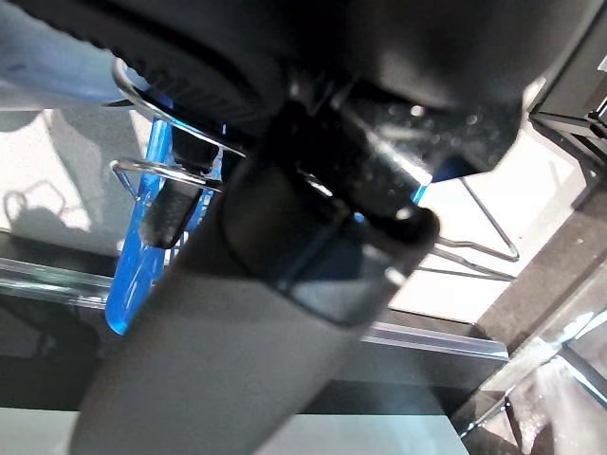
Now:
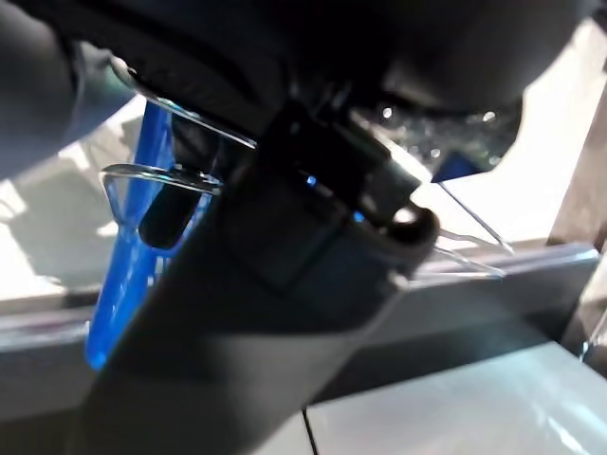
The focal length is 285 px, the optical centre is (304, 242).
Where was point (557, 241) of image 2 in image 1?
[479, 332]
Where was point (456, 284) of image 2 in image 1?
[382, 347]
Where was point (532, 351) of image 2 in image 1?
[424, 418]
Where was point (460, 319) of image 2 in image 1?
[375, 376]
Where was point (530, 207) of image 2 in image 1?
[470, 295]
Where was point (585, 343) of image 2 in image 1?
[471, 423]
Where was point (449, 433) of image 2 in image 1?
out of view
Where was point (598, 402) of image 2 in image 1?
out of view
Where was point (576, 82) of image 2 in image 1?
[546, 208]
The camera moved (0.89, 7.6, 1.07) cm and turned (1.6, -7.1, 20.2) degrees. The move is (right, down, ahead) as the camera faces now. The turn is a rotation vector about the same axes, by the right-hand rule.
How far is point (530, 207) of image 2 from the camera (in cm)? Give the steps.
Match in image 1: (470, 295)
Lens distortion: small
Corrected for the turn = (470, 295) rotated by (-1.6, 7.1, -20.2) degrees = (532, 235)
Parallax in y = 235 - 207 = 28 px
Pixels from centre = 235 - 242 = -7 px
Depth = (focal length · move down - pixels from centre · move ahead) / parallax = (285 · 7.6 - (-7) · 1.07) / 28 = (2166 - (-7.49)) / 28 = 2173.49 / 28 = 77.6 cm
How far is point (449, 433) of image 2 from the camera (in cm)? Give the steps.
Match in image 1: out of view, so can't triangulate
Depth ≈ 57.6 cm
